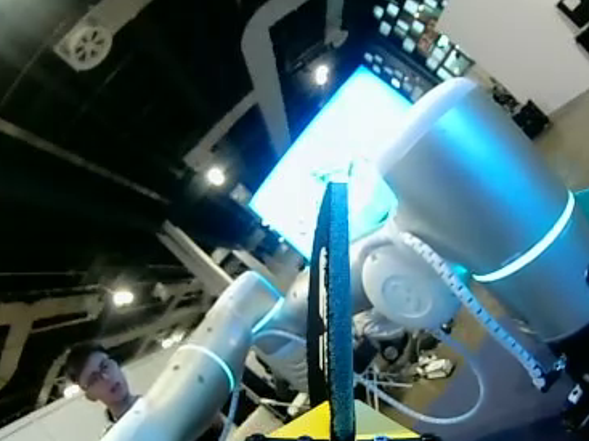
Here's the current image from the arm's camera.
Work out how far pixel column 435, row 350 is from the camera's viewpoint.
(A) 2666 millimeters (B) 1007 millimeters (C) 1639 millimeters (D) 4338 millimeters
(A)
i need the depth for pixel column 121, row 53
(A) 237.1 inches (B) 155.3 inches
(B)
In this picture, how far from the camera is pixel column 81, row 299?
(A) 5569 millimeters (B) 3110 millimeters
(A)
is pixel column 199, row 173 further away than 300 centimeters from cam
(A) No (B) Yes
(B)
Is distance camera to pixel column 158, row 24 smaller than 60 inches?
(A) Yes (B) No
(B)
